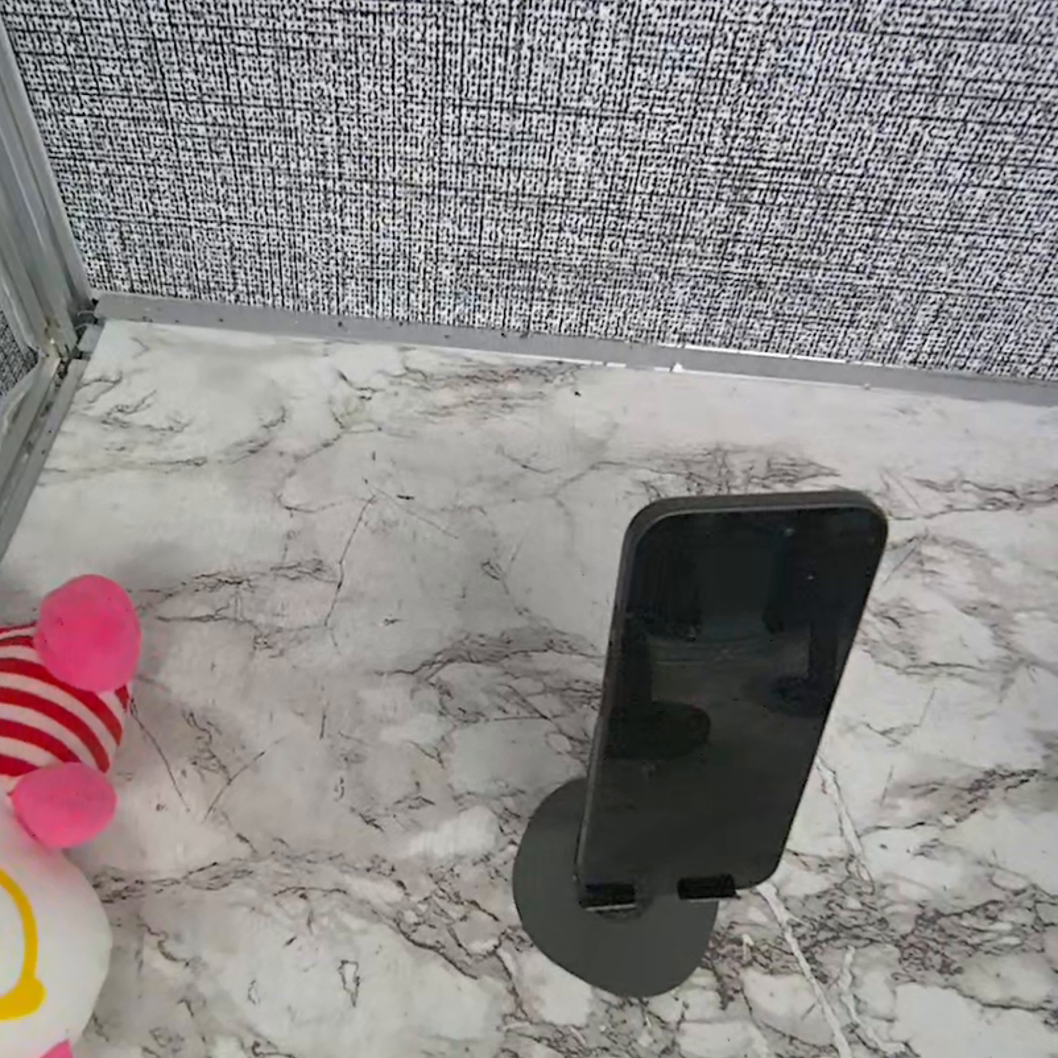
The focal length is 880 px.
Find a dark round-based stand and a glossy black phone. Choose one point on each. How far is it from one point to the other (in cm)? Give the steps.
Dark round-based stand: pixel (633, 955), depth ≈ 35.5 cm
Glossy black phone: pixel (748, 575), depth ≈ 24.3 cm
Offset in the image plane ≈ 13.8 cm
Depth offset = 35.5 - 24.3 = 11.2 cm
Straight-line distance = √(offset in the image plane² + depth offset²) = √(13.8² + 11.2²) = 17.8 cm
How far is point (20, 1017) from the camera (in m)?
0.285
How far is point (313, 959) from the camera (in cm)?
35.5
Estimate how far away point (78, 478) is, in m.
0.481
